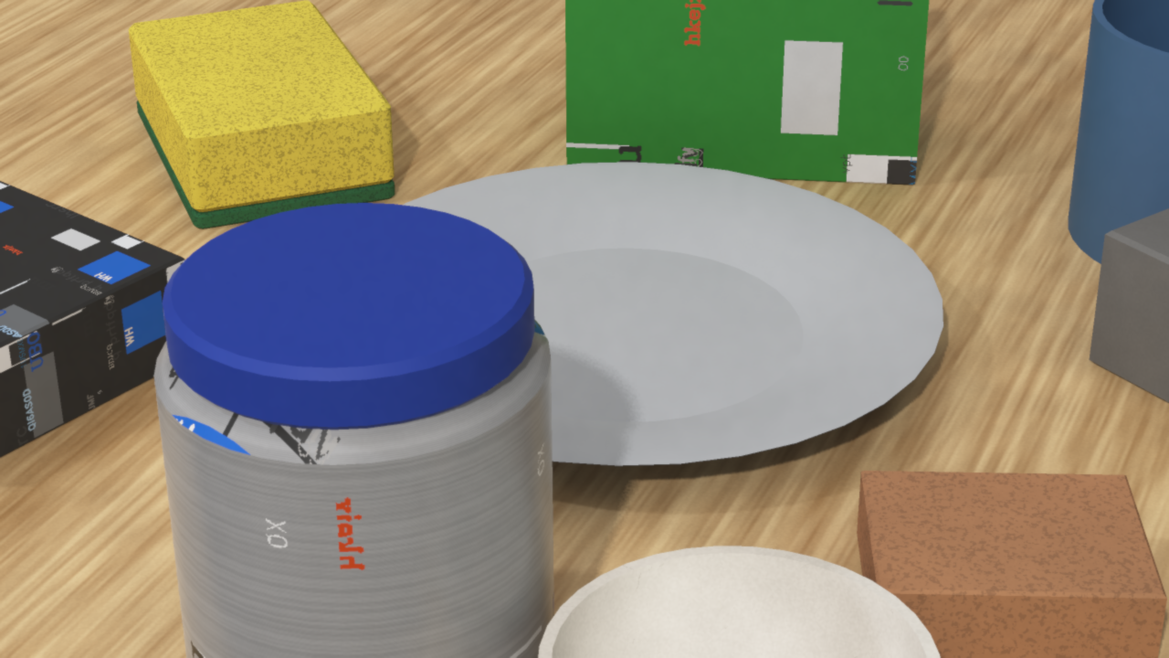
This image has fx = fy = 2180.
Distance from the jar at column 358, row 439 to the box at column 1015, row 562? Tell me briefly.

About 17.9 cm.

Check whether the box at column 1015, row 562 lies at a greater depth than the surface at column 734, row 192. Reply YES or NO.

NO.

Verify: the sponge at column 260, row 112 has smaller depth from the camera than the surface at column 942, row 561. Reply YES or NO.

NO.

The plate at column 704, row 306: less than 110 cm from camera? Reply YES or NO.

YES.

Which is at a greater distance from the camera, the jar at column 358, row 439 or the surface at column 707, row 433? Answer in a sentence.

My answer is the surface at column 707, row 433.

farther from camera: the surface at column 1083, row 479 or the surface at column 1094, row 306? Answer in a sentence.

The surface at column 1094, row 306 is the farther one.

